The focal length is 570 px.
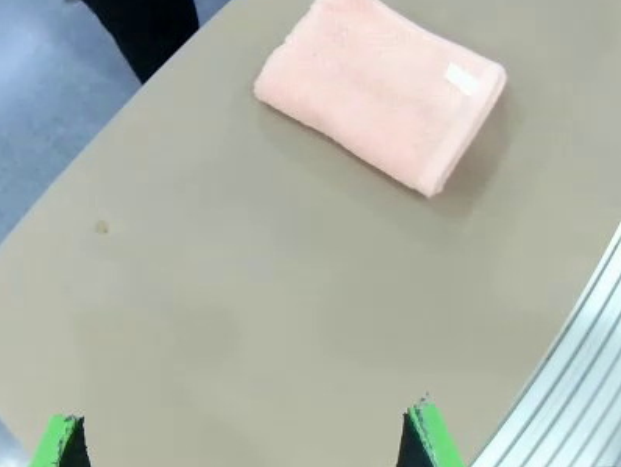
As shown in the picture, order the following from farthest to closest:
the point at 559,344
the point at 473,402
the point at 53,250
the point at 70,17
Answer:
the point at 70,17, the point at 559,344, the point at 53,250, the point at 473,402

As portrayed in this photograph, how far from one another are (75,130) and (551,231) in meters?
1.568

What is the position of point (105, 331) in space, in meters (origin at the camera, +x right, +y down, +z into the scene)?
(-0.233, 0.112, 0.609)

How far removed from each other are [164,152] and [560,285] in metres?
0.500

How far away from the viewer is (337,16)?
0.657 meters

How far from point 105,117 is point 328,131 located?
133.3cm

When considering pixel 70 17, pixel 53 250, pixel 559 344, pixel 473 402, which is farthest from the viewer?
pixel 70 17

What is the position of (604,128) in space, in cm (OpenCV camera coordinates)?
(38.9, -14.0, 67.1)

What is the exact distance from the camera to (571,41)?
2.358 feet

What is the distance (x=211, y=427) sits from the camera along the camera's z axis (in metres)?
0.570

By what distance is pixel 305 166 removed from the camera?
2.189 feet

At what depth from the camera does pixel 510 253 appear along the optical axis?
62.0cm

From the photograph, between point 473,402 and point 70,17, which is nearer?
point 473,402

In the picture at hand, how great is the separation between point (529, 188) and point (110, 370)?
21.00 inches

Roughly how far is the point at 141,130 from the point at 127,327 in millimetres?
255

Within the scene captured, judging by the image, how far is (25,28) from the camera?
1.919 m

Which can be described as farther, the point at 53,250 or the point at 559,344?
the point at 559,344

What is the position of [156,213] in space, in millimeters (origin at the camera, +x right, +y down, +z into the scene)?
(-182, -25, 655)

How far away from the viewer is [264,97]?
0.664 meters

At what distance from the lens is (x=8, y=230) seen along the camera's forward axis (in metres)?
1.630

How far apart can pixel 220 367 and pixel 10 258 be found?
0.310 m

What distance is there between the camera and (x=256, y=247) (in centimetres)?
63.6
